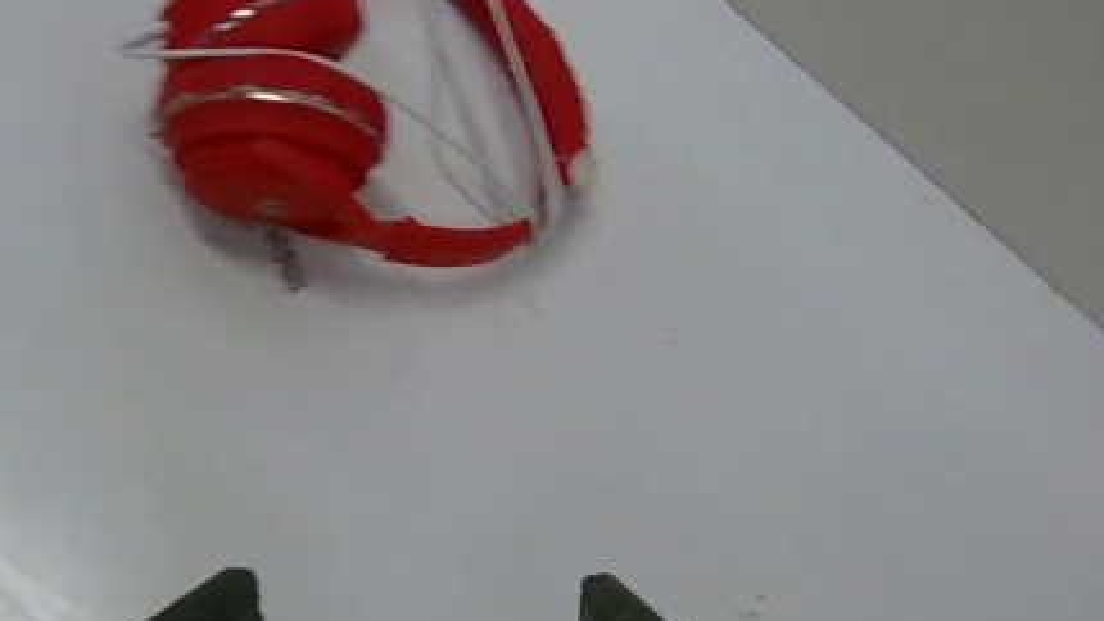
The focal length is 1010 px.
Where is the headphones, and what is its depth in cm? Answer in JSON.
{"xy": [273, 137], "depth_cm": 37.9}
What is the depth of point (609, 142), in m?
0.515
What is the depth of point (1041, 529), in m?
0.520
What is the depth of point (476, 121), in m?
0.493
